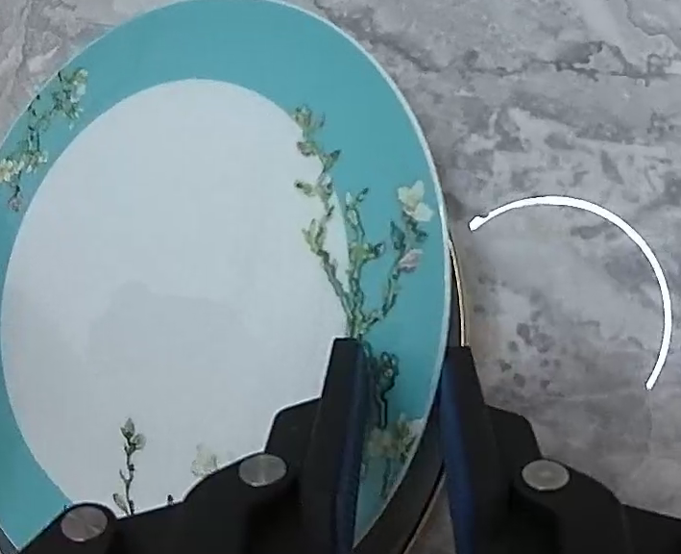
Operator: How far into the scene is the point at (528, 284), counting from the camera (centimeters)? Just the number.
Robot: 14.7
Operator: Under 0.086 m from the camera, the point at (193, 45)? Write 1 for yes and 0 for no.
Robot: 0
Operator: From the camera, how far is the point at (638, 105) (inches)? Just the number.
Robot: 5.7
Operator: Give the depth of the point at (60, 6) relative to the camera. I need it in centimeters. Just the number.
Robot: 25.4
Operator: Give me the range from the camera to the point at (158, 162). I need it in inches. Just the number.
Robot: 7.0
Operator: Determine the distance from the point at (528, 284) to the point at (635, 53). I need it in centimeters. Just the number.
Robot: 7.6
